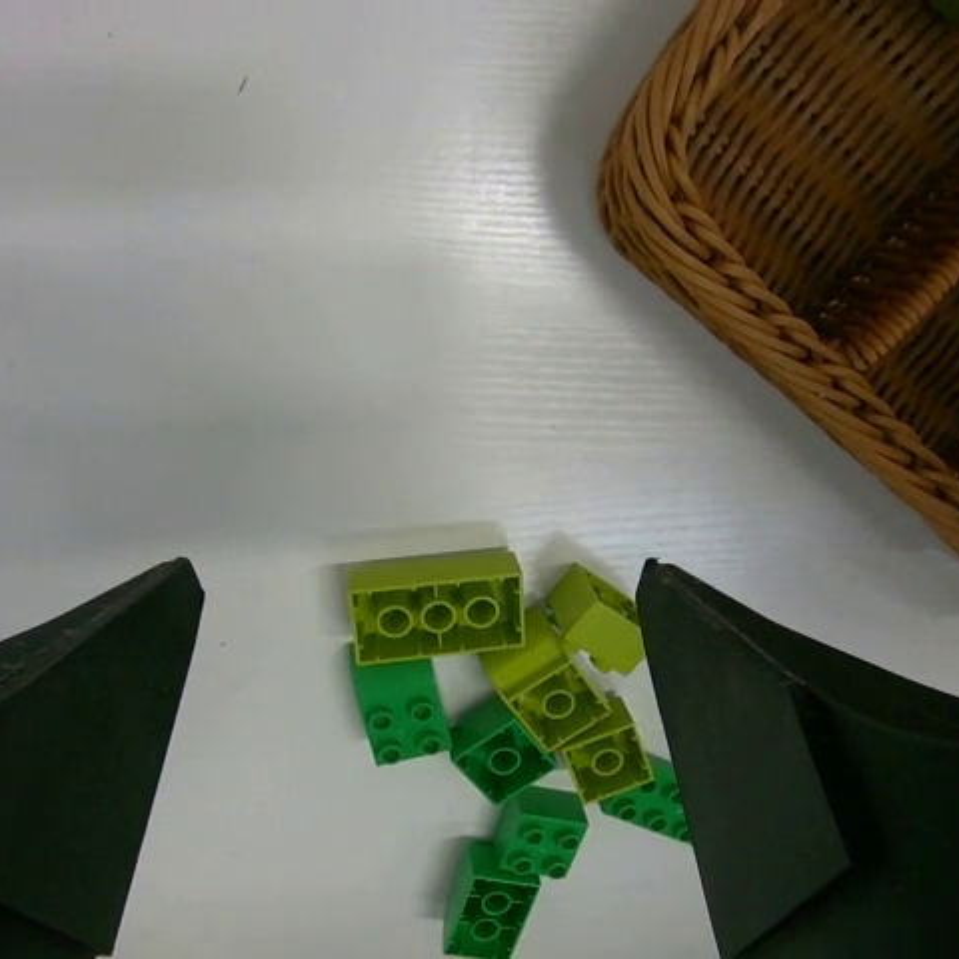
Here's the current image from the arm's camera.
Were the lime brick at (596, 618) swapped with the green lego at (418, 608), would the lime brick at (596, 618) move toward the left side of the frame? yes
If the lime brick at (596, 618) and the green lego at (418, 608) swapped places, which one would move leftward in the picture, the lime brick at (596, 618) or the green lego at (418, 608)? the lime brick
